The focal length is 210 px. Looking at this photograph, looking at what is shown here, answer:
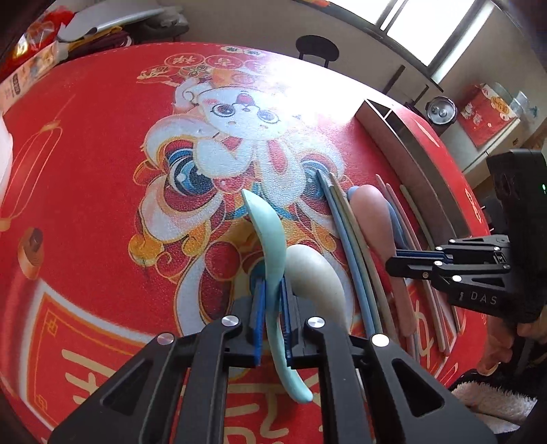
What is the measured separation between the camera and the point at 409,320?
14.7cm

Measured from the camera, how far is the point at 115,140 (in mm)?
152

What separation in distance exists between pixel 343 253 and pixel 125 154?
8.42 inches

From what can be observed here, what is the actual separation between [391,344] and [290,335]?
0.041m

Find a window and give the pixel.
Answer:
[441, 30]

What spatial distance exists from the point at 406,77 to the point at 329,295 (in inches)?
68.01

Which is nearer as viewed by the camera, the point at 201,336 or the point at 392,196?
the point at 201,336

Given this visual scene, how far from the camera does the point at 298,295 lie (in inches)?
5.15

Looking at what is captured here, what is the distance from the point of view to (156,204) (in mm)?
140

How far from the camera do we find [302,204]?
0.595 ft

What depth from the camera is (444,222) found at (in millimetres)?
200

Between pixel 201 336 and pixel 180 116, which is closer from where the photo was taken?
pixel 201 336

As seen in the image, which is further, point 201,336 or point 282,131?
point 282,131

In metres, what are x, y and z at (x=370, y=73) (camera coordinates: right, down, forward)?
(0.662, -1.037, 1.023)

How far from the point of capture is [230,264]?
13.9 centimetres

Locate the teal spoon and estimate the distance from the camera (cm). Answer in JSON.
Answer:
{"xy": [269, 246], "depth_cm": 12.4}

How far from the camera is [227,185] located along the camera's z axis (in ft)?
0.546

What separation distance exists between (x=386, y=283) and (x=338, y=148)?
6.71 inches

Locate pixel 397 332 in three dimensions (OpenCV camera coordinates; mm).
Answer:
(115, 97, 151)
